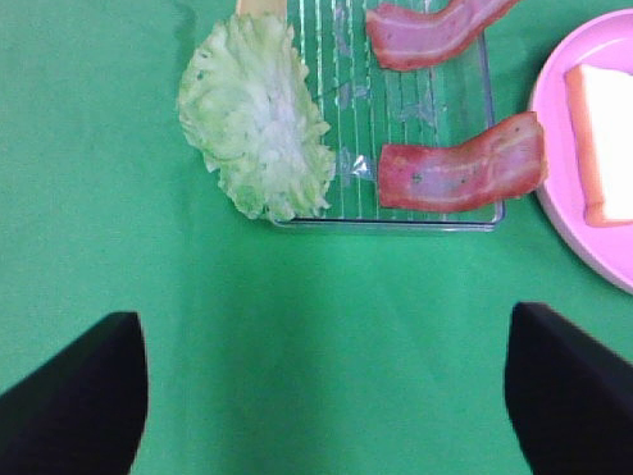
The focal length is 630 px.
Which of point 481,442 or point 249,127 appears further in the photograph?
point 481,442

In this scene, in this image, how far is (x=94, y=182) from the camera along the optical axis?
0.365m

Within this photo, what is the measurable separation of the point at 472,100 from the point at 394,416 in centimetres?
19.4

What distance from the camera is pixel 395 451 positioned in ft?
1.196

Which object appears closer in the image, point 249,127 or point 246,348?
point 249,127

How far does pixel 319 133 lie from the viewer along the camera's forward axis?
37.9 centimetres

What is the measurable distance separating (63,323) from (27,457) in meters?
0.288

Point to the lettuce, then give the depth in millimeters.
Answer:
(255, 118), 327 millimeters

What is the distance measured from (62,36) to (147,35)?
50 mm

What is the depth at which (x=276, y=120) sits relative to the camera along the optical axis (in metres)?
0.336

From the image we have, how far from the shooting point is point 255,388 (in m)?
0.358

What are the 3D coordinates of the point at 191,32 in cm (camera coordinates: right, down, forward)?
(-8.0, -13.1, 39.6)

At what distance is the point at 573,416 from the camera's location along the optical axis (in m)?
0.097

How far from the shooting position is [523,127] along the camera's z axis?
1.096 feet

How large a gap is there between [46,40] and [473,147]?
266 millimetres

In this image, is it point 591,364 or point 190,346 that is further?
point 190,346

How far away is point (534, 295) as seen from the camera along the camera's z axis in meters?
0.400

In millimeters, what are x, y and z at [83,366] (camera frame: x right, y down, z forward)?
(-34, 19, 96)
